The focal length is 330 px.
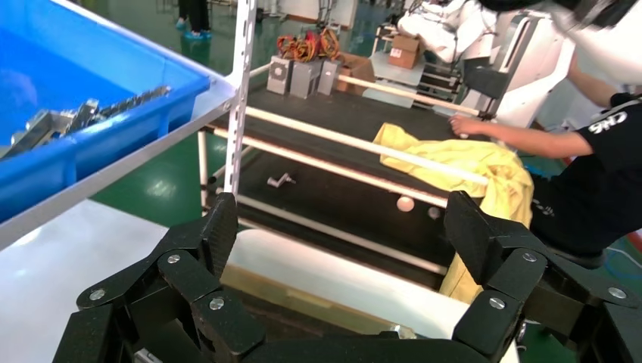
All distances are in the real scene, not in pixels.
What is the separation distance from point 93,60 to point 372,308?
0.625 meters

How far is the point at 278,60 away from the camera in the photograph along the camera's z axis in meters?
1.422

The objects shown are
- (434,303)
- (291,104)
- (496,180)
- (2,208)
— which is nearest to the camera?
(2,208)

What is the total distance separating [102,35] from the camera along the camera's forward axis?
1.500 feet

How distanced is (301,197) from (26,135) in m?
1.133

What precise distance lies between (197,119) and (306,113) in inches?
35.24

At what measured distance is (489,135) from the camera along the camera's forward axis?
123.1cm

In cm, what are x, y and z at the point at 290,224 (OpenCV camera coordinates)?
(-12.7, 15.7, 133.3)

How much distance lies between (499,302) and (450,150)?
1.065 metres

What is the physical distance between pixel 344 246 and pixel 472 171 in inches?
21.96

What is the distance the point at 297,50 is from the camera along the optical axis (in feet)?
4.733

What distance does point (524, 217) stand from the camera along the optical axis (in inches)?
39.66

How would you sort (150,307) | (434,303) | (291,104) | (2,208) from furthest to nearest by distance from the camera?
(291,104)
(434,303)
(2,208)
(150,307)

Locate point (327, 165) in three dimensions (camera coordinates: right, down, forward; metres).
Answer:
(0.019, -0.067, 1.097)

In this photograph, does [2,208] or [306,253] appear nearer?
[2,208]

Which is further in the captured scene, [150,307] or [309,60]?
[309,60]

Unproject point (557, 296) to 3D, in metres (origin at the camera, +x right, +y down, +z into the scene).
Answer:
(0.070, 0.033, 0.096)

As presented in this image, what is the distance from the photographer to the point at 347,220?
1369 millimetres

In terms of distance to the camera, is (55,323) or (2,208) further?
(55,323)

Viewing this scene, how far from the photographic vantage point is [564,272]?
0.325ft

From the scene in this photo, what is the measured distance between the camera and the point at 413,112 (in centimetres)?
153.3

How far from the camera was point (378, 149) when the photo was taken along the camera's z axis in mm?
1033

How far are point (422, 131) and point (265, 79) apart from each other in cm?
77.3
